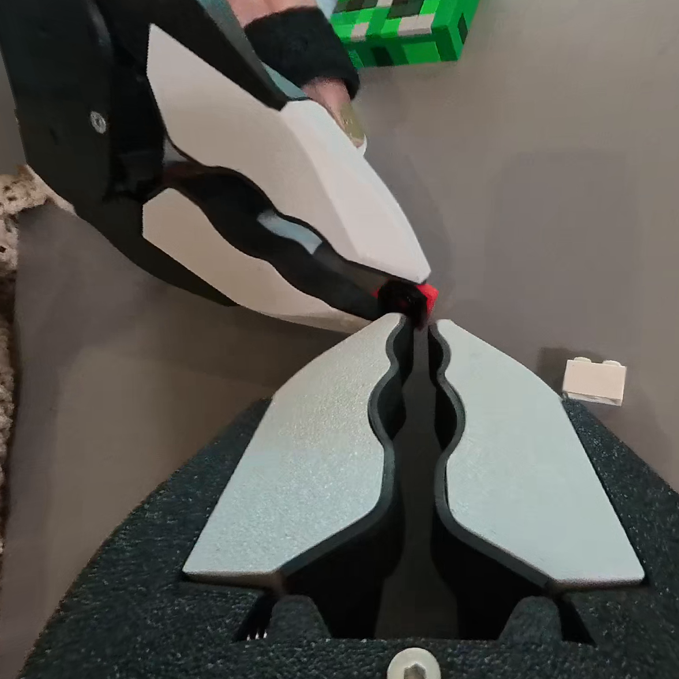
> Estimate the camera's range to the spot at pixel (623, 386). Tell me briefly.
Estimated at 0.123 metres.
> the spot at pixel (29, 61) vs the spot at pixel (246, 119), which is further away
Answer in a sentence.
The spot at pixel (29, 61) is the farther one.
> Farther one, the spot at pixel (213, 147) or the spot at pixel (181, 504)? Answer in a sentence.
It's the spot at pixel (213, 147).
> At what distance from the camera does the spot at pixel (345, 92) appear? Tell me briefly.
Looks like 0.155 metres.
